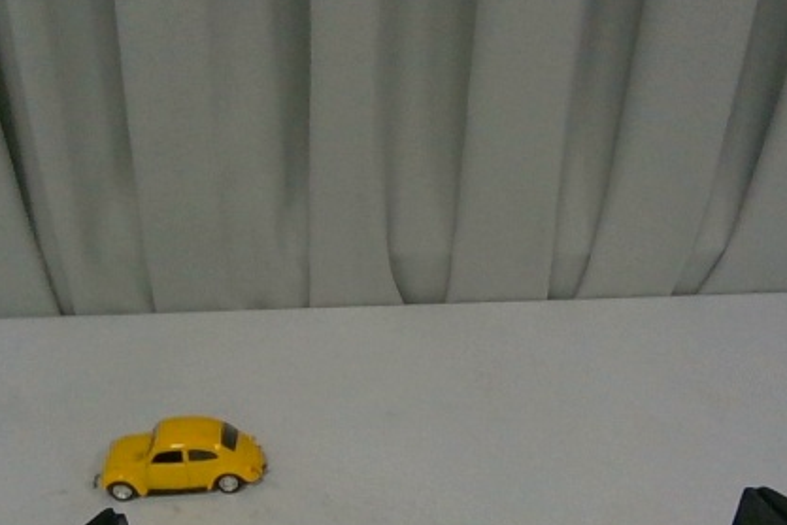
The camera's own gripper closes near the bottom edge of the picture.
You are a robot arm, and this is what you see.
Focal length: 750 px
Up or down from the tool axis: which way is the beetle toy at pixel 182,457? down
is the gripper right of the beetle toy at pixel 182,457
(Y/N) Y
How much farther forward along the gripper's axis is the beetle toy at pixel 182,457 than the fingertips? ~29.0 cm
